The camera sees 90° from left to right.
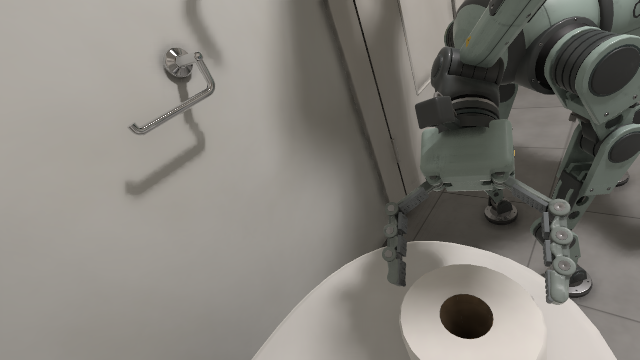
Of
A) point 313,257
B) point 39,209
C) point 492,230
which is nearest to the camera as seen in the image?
point 39,209

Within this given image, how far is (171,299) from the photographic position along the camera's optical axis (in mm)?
582

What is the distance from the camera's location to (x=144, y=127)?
0.45m

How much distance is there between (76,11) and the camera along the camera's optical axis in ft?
1.44

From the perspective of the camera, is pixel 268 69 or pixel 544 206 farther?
pixel 268 69

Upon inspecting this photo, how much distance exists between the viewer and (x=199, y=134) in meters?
0.59

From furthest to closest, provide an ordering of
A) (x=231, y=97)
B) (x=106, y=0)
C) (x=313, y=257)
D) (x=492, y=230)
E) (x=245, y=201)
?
(x=492, y=230), (x=313, y=257), (x=245, y=201), (x=231, y=97), (x=106, y=0)

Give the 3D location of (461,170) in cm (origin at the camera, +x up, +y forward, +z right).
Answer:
(0.9, 30.9, 13.6)

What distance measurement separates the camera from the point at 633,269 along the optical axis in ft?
2.53

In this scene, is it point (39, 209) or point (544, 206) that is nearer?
point (544, 206)

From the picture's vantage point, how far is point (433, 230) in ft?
3.58

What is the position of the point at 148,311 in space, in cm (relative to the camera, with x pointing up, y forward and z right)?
(-22.6, 55.4, -29.5)

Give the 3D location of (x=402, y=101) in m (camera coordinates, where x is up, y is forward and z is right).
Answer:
(0.264, 1.081, 0.277)

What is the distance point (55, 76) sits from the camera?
431 mm

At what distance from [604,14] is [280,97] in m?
0.57

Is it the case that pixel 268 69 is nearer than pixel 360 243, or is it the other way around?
pixel 268 69

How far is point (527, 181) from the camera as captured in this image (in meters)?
1.12

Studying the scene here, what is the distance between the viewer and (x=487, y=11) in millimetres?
305

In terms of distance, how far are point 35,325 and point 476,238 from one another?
1042mm

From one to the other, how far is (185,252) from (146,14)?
1.321 ft

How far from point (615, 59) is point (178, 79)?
64.9 cm

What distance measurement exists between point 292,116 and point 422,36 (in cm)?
70.7

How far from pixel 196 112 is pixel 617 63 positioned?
64.2 cm
